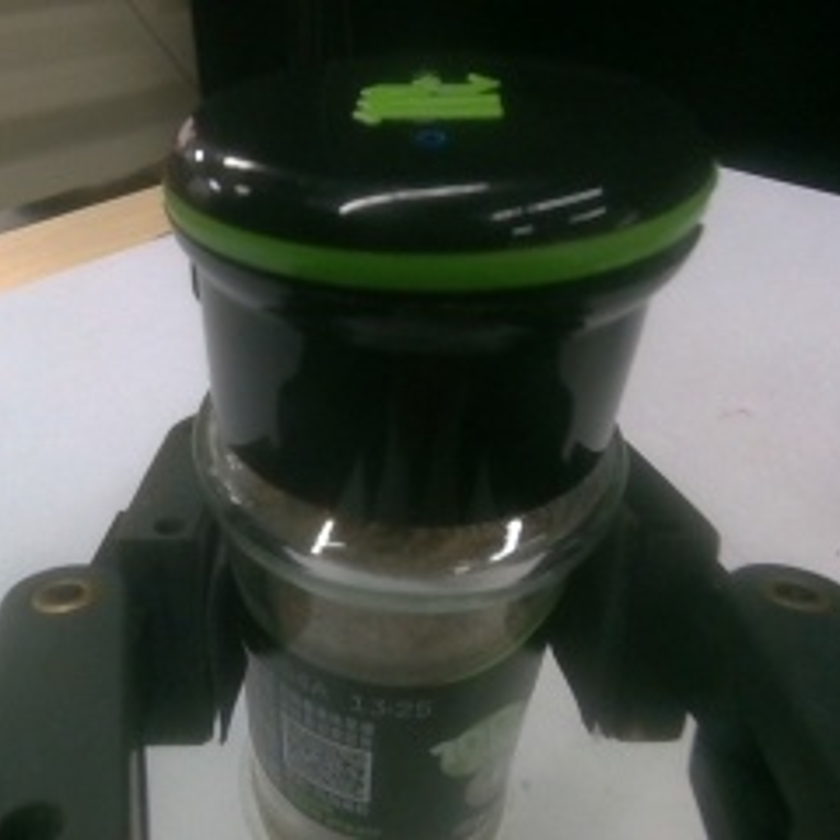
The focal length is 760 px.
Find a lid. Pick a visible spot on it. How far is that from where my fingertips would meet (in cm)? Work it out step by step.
Where the fingertips would meet: at (376, 471), depth: about 11.4 cm
Lid: at (456, 173), depth: about 4.8 cm
Ahead = object depth - fingertip depth = 4.8 - 11.4 = -6.6 cm
Right of the fingertips: about 0.0 cm
Down from the fingertips: about -2.3 cm
Straight-line distance = sqrt(ahead^2 + right^2 + down^2) = sqrt((-6.6)^2 + 0.0^2 + (-2.3)^2) = 7.0 cm
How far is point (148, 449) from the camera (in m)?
0.227
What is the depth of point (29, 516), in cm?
20.5
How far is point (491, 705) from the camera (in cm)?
7.7
